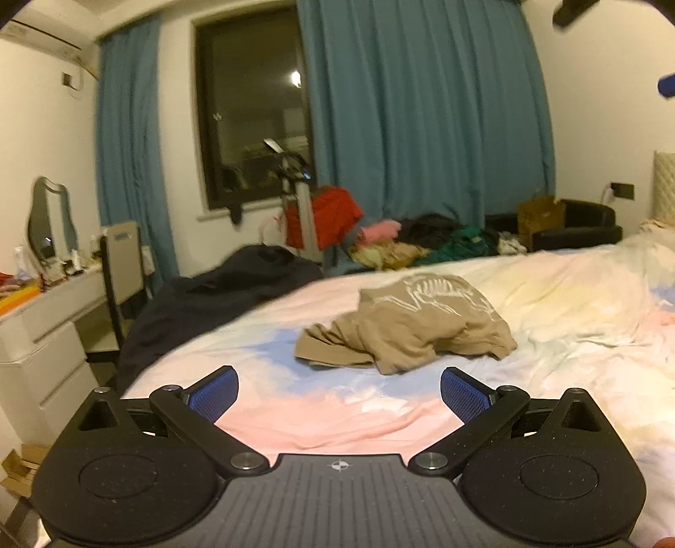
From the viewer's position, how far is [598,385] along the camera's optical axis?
328 mm

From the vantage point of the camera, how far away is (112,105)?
4.513ft

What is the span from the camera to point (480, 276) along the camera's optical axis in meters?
0.753

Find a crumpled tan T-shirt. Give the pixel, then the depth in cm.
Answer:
(405, 325), 47.6 cm

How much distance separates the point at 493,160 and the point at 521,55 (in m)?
0.894

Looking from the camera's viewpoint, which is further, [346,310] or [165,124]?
[165,124]

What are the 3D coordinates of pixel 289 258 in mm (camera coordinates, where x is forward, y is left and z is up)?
(769, 124, 87)

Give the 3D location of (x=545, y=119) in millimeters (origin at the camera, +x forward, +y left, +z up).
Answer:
(1576, -1430, 1211)

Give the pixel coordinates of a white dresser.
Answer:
(42,329)

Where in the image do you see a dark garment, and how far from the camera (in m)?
(211, 295), 0.661 m

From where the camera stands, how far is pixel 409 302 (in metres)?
0.502

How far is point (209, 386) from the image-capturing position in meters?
0.108

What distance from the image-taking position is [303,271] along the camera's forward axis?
2.672 ft

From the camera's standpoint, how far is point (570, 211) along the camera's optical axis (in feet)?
4.774

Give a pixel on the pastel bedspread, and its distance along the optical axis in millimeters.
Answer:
(570, 304), 576 millimeters

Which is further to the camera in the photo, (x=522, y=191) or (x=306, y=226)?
(x=522, y=191)

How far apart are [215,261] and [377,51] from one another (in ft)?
5.420

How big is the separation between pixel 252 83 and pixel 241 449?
219.6 cm

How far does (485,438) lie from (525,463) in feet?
0.047

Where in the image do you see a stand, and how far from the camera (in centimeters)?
(305, 218), 126.6 centimeters

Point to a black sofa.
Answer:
(578,224)

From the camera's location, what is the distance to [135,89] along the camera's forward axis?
1362 millimetres

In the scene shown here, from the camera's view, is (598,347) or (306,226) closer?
(598,347)
